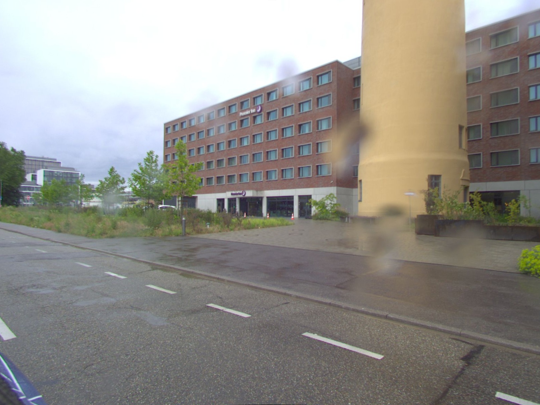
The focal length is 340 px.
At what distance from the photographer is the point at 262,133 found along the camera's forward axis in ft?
174

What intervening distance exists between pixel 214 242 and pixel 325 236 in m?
5.10

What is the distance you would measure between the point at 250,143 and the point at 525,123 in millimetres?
35959

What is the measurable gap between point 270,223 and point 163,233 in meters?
7.61

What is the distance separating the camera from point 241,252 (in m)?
10.9

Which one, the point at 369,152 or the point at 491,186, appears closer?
the point at 369,152

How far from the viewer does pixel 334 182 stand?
142 ft

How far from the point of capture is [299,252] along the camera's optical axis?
11038mm

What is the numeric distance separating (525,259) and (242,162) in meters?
49.4

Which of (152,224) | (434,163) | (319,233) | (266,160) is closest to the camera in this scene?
(319,233)

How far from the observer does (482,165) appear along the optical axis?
3496 cm

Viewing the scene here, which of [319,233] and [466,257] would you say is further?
[319,233]

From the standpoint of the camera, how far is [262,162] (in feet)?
174

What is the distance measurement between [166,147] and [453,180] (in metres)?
62.5

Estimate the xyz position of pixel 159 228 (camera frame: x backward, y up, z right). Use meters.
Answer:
(-18.74, -1.41, -6.11)

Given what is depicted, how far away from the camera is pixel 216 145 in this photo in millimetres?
61671

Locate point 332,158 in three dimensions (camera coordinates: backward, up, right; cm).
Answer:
(-4352, 557, 813)

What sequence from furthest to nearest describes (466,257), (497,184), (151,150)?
1. (497,184)
2. (151,150)
3. (466,257)

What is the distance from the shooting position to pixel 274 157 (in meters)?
51.1

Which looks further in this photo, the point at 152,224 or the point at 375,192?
the point at 375,192

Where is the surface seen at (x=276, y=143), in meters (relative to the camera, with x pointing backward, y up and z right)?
(-50.79, 8.58, 1.02)

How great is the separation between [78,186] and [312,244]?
4093 centimetres

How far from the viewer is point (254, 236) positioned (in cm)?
1582
